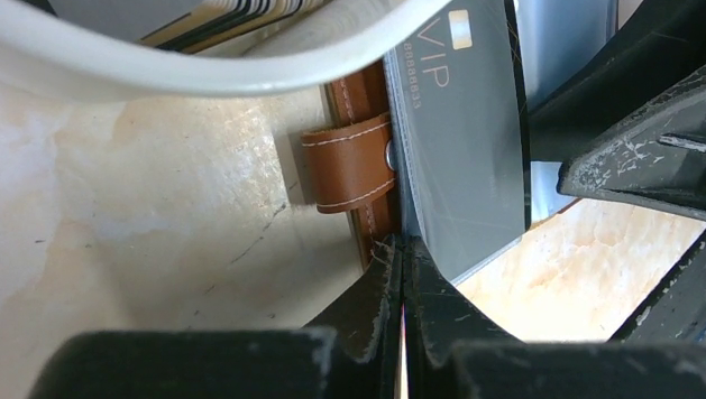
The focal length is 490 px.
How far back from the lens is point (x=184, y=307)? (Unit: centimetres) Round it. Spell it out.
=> Twelve centimetres
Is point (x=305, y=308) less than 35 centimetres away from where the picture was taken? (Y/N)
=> Y
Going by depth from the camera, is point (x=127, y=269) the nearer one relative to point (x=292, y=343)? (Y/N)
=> N
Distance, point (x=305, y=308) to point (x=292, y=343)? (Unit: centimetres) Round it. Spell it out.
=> Eleven centimetres
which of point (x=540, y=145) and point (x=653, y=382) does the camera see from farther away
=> Point (x=540, y=145)
